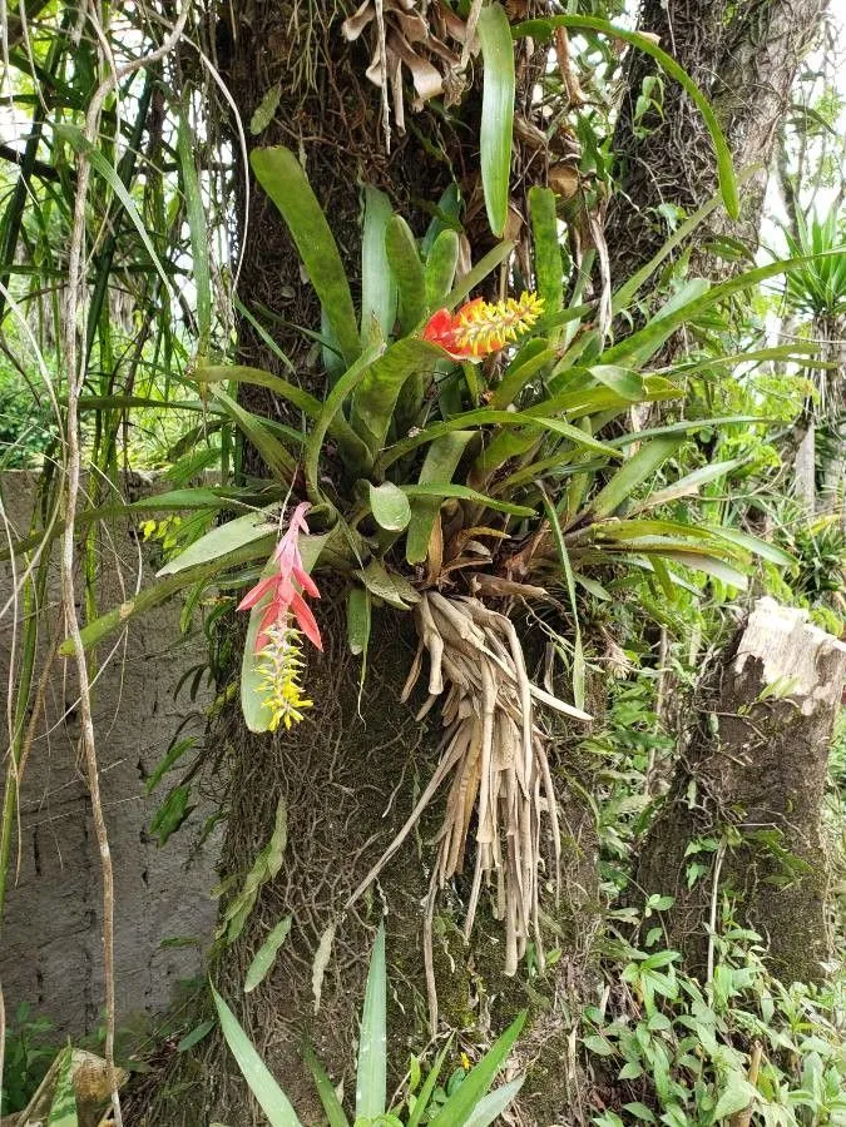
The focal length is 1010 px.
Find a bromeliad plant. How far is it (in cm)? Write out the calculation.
Pixel: (460, 499)
Opposite edges: (454, 217), (466, 931)
Span in pixels = √((466 - 454)² + (931 - 217)²) = 714 px
Real span ≈ 87.5 cm
Distance = focal length × real span / span in pixels = 1010 × 87.5 / 714 = 123.8 cm
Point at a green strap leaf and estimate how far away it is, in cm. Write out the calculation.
Pixel: (310, 241)
Opposite edges: (272, 150), (357, 356)
Span in pixels = √((357 - 272)² + (356 - 150)²) = 223 px
Real span ≈ 24.8 cm
Distance = focal length × real span / span in pixels = 1010 × 24.8 / 223 = 112.3 cm
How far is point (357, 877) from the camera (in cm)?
133.2
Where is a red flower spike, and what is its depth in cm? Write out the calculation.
Pixel: (286, 586)
Opposite edges: (260, 653), (297, 505)
Span in pixels = √((297 - 260)² + (653 - 505)²) = 153 px
Real span ≈ 15.2 cm
Distance = focal length × real span / span in pixels = 1010 × 15.2 / 153 = 100.3 cm
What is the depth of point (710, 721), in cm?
174.9
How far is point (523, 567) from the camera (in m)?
1.359
